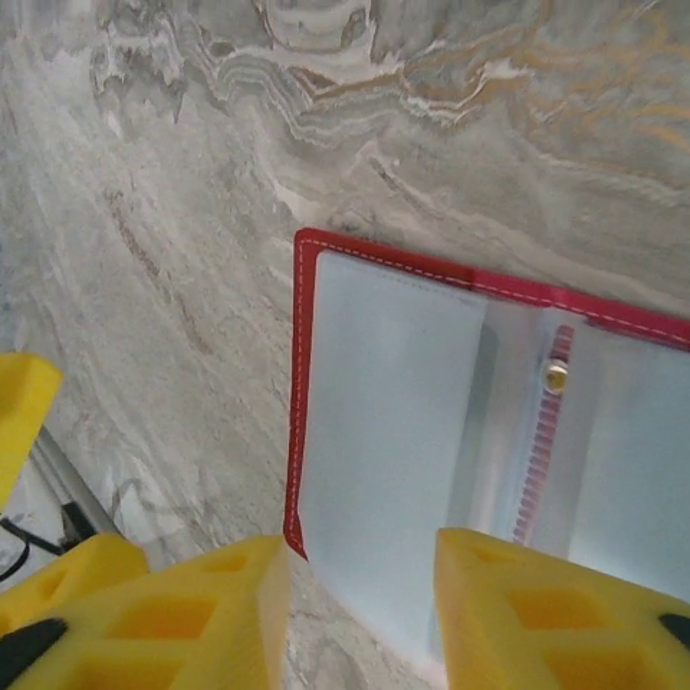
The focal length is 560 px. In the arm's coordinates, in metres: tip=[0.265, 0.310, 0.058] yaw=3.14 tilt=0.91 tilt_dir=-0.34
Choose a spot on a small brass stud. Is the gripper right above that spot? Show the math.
Small brass stud: at (555, 374)
Spot straight below the gripper: (510, 488)
Error right in the picture ~ 0.010 m
Error up in the picture ~ 0.026 m
Picture right, in the arm's axes = (cos(yaw), sin(yaw)) = (cos(3.14), sin(3.14)) = (-1.000, 0.002)
Picture up, in the arm's axes = (-sin(yaw), cos(yaw)) = (-0.002, -1.000)
Move = error right * picture right + error up * picture up = 0.010 * (-1.000, 0.002) + 0.026 * (-0.002, -1.000) = (-0.010, -0.026) m
Target = tip + move = (0.265, 0.310) + (-0.010, -0.026) = (0.255, 0.284) m
Length of the move = sqrt((-0.010)**2 + (-0.026)**2) = 0.028 m
Lined up (within 0.02 m)? 0.028 >= 0.02, so no
